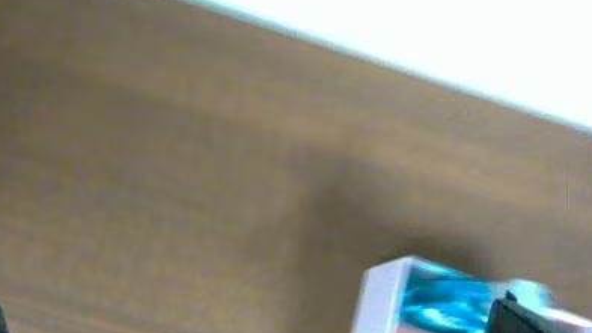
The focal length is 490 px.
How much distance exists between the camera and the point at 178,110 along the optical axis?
0.558 m

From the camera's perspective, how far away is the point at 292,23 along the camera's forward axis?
62.0 cm

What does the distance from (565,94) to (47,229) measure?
24.80 inches

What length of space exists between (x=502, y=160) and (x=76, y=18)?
0.559 meters

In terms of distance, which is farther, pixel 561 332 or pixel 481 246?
pixel 481 246

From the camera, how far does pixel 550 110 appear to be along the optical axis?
674 millimetres

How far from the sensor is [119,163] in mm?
520

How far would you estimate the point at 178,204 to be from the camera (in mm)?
521

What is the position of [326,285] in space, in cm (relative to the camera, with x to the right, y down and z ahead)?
(3.1, 12.7, 53.0)

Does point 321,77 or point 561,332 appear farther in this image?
point 321,77

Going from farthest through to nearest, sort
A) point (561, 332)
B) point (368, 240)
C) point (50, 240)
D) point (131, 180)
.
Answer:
1. point (368, 240)
2. point (131, 180)
3. point (50, 240)
4. point (561, 332)

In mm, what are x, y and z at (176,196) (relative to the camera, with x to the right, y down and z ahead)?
(-130, 33, 523)

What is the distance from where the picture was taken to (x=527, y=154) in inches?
25.83

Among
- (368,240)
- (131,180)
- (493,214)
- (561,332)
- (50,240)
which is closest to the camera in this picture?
(561,332)

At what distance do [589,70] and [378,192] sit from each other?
28.1cm

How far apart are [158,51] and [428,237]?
1.268 ft

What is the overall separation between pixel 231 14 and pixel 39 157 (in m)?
0.292

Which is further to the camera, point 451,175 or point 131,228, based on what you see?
point 451,175

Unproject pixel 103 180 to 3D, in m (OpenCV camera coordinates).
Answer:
(-0.208, 0.015, 0.509)

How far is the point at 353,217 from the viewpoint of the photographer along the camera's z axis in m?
0.566

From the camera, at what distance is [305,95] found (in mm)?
607

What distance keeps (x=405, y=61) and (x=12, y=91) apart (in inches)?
18.76

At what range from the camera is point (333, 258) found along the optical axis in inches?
21.38
